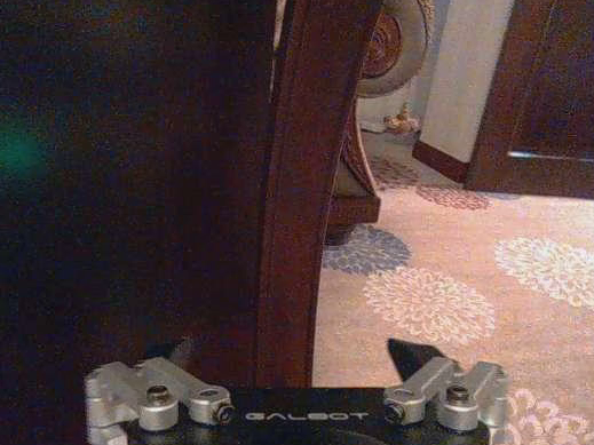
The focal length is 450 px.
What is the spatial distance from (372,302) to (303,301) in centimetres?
66.7

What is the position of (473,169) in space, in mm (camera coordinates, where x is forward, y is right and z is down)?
(1995, 760, -226)

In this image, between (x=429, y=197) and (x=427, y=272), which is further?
(x=429, y=197)

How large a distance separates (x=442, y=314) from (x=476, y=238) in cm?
53.4

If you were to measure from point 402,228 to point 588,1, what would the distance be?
1.110 metres

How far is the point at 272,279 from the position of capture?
18.39 inches

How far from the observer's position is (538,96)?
187.6 centimetres

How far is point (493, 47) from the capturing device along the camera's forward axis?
1.923 meters

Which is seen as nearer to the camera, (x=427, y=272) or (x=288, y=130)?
(x=288, y=130)

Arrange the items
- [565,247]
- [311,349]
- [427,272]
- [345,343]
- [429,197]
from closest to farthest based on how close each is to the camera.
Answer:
[311,349] < [345,343] < [427,272] < [565,247] < [429,197]

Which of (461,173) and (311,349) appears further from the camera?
(461,173)

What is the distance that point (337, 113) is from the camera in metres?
0.402

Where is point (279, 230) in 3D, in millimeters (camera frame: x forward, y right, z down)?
(446, -17, 8)

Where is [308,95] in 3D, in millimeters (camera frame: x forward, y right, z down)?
(383, 9, -106)

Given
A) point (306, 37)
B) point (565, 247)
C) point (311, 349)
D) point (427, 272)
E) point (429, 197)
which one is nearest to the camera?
point (306, 37)

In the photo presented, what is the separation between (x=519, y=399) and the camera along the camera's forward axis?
85.9cm

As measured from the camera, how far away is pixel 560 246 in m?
1.554

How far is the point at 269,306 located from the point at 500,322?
2.712ft

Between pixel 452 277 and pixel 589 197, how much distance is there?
117.7 cm

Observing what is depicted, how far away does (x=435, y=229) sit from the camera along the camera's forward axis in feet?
5.189

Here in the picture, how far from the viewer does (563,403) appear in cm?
86.8

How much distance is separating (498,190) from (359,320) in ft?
4.189

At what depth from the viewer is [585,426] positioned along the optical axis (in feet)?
2.695
